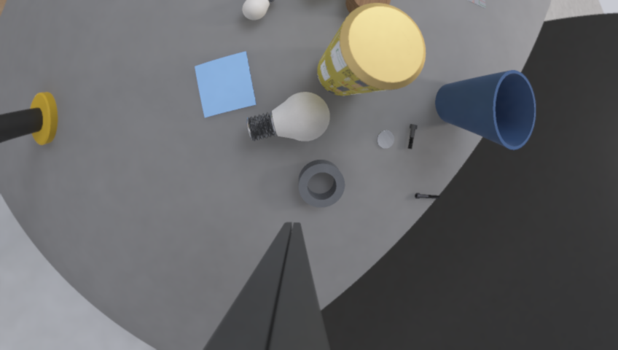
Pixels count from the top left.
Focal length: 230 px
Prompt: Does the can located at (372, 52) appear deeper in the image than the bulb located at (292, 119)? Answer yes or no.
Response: No

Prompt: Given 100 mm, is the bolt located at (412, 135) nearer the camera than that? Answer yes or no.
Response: No

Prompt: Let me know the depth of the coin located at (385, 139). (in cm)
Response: Around 25.9 cm.

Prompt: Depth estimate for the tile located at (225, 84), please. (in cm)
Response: It's 22.9 cm away.

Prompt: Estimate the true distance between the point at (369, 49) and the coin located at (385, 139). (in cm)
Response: roughly 16.3 cm

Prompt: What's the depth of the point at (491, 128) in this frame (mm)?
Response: 157 mm from the camera.

